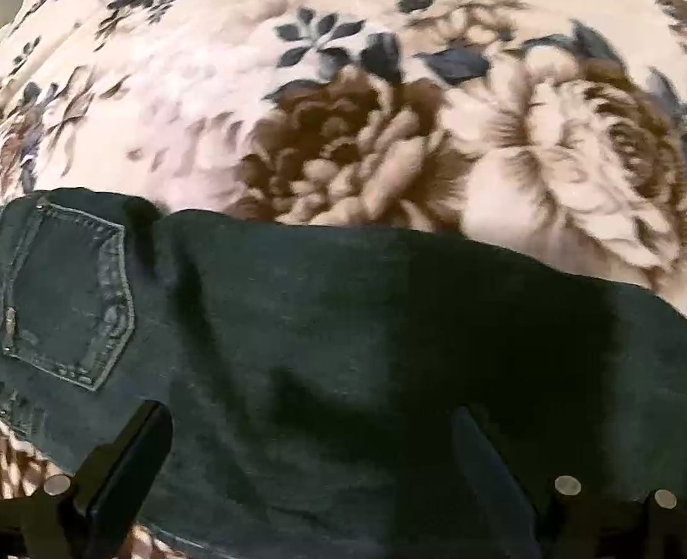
The floral bed @ <434, 118> is at a depth of 8 inches.
The depth of the dark jeans @ <339, 341> is 7 inches.
The segment joining the dark jeans @ <339, 341> and the floral bed @ <434, 118> has a length of 6 inches.
Of the point at <282, 404> and the point at <506, 469>, the shallower in depth is the point at <506, 469>.
The actual distance between the point at <2, 397> and the point at <350, 215> is close to 11 inches.
In the depth comparison of the point at <510, 398> and the point at <2, 397>, the closer one is the point at <510, 398>.
The range from the camera to the point at <74, 366> is 7 inches.
The z-distance from the camera to the point at <92, 369> is 7 inches.
